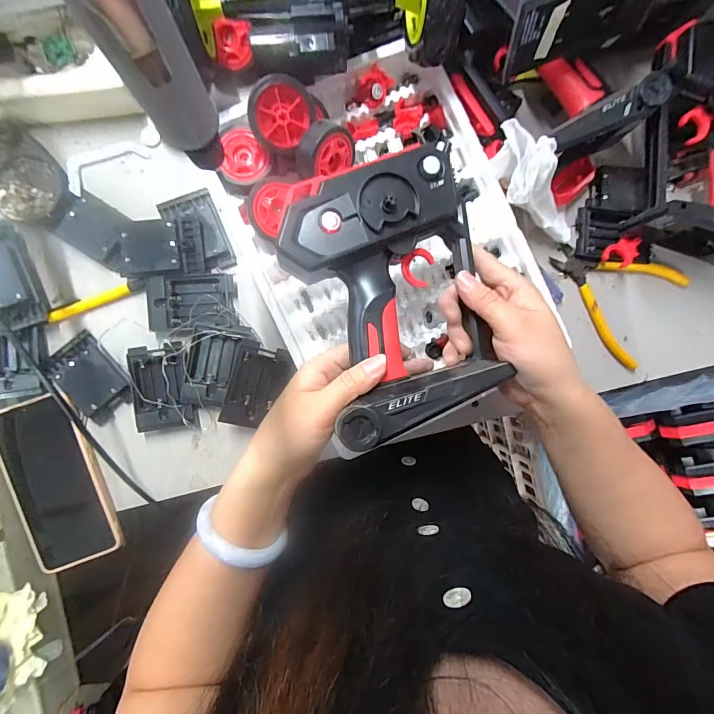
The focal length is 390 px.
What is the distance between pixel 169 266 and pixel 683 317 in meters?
0.55

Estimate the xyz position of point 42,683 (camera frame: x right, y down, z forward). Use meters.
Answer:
(-0.295, 0.308, 0.363)

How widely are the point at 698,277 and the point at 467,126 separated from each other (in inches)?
11.98

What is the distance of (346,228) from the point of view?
273 mm

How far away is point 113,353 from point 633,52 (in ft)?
2.10

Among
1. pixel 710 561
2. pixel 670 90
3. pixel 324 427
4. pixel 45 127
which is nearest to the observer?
pixel 324 427

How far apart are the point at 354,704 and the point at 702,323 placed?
507mm

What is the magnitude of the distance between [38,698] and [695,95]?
84.0 centimetres

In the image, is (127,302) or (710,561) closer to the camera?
(710,561)

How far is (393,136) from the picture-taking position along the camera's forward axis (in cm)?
39.2

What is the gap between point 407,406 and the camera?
259 millimetres

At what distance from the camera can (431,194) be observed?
0.28 m

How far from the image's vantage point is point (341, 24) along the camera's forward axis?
1.056ft

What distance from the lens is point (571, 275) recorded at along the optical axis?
16.34 inches

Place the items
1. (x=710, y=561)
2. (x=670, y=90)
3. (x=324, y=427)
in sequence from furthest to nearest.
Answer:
(x=670, y=90) → (x=710, y=561) → (x=324, y=427)

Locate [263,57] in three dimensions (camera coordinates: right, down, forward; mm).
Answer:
(-76, -247, 335)

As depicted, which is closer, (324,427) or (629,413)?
(324,427)

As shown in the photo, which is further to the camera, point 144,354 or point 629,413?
point 629,413

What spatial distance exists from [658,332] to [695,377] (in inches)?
5.50

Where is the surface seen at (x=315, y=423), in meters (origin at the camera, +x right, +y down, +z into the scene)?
(-0.027, 0.045, 0.258)

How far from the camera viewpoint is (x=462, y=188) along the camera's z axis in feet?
1.33

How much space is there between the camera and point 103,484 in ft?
1.26

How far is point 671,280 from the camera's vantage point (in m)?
0.42
